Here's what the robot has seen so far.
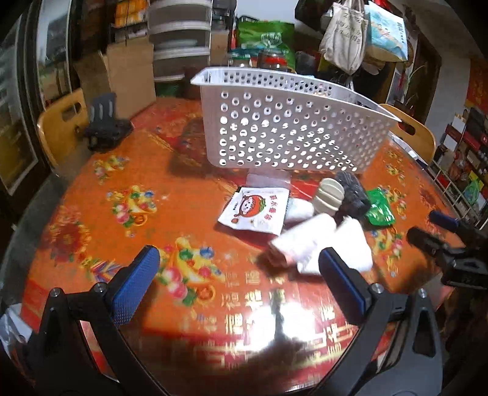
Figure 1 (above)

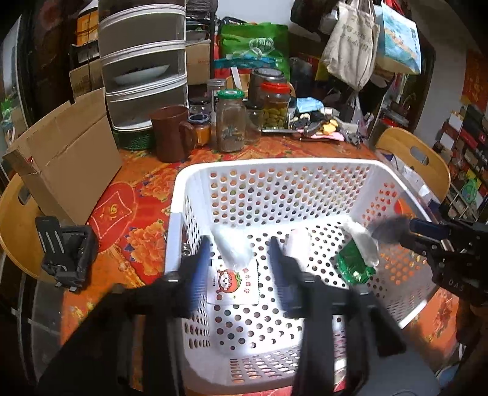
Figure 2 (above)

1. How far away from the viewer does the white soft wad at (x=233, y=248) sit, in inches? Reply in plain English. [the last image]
Estimated at 4.4 inches.
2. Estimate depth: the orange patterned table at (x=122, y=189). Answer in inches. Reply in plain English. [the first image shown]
Somewhere near 8.0 inches.
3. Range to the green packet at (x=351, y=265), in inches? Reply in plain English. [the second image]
The green packet at (x=351, y=265) sits about 8.7 inches away.
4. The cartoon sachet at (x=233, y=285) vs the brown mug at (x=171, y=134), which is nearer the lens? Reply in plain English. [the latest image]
Looks like the cartoon sachet.
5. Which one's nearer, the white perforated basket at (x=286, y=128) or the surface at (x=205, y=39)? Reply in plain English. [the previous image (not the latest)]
The closer one is the white perforated basket at (x=286, y=128).
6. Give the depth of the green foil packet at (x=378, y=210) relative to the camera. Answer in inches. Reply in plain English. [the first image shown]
It's about 7.6 inches away.
